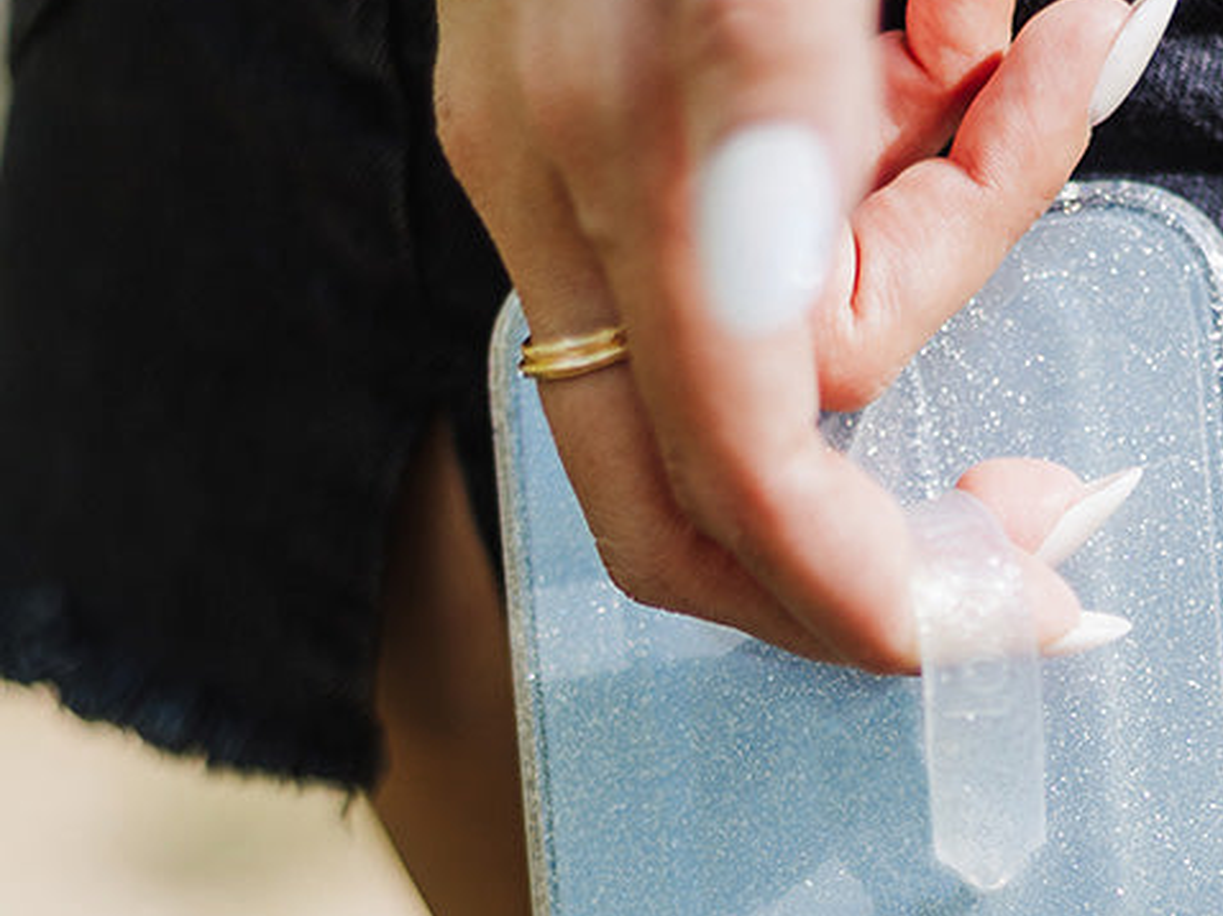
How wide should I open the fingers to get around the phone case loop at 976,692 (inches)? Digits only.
0.4

